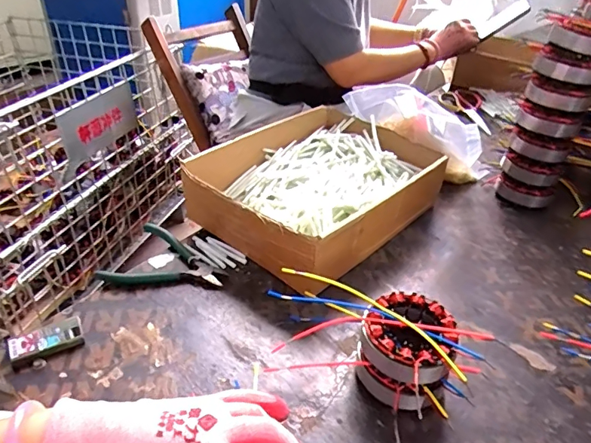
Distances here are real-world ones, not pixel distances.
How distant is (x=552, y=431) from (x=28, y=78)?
6.086 ft

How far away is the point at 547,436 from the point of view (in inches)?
16.53

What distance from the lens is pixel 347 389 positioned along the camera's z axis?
451mm

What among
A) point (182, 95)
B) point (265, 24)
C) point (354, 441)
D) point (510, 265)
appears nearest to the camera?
point (354, 441)

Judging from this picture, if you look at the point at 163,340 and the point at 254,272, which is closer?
the point at 163,340

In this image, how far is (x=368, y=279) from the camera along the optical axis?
57.9 centimetres

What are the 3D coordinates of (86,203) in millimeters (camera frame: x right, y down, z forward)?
(-488, -41, 1080)

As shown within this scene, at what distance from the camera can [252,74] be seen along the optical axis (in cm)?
106.6

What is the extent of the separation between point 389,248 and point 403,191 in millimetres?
89

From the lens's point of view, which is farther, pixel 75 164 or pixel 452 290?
pixel 75 164

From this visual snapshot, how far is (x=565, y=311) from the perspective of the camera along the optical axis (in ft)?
1.838

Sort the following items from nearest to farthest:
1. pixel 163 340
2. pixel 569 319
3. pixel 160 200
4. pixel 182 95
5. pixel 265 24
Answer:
pixel 163 340 → pixel 569 319 → pixel 265 24 → pixel 182 95 → pixel 160 200

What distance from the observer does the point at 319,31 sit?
0.967 meters

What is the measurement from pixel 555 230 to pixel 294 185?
1.314 ft

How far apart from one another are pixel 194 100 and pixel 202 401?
978 millimetres

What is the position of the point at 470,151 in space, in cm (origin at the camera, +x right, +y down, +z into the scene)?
(26.9, -10.8, 71.3)

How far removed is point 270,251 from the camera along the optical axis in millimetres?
550

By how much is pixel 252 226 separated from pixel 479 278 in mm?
299

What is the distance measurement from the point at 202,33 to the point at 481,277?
1.022 m

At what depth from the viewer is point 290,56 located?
3.314 feet

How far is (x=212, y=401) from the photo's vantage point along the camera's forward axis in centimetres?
35.5

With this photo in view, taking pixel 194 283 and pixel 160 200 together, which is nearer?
pixel 194 283

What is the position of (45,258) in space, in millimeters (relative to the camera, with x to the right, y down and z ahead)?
(-532, 78, 984)
